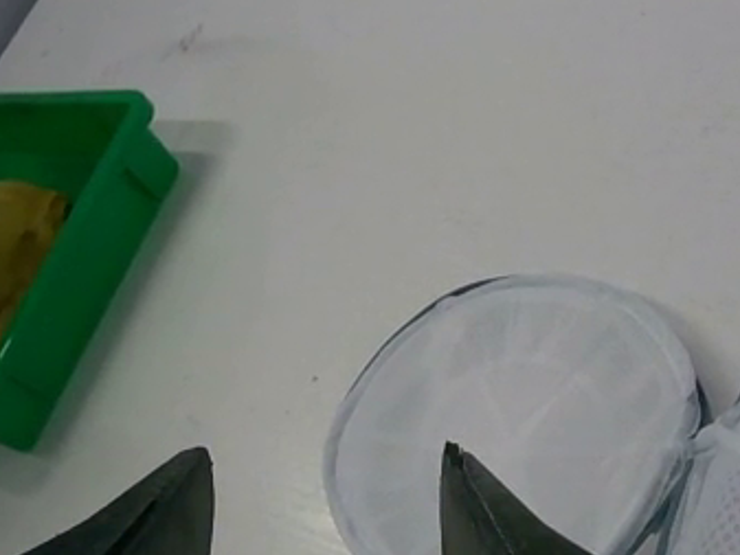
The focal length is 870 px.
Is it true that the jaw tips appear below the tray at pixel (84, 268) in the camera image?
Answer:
Yes.
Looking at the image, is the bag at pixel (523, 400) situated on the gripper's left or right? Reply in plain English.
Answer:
Horizontally, the bag at pixel (523, 400) is offset from the gripper to the right.
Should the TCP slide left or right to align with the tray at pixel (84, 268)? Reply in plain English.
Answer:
The lateral correction needed for the tray at pixel (84, 268) is to the left.
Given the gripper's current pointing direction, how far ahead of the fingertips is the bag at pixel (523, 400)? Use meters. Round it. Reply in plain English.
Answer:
The bag at pixel (523, 400) lies ahead of the gripper tips, along the gripper axis, by 0.16 m.
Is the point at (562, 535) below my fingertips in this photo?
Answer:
Yes.
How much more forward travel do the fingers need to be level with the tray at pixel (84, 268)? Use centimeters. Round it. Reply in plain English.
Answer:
In the pointing direction, the distance still to close between the jaws and the tray at pixel (84, 268) is 30 cm.
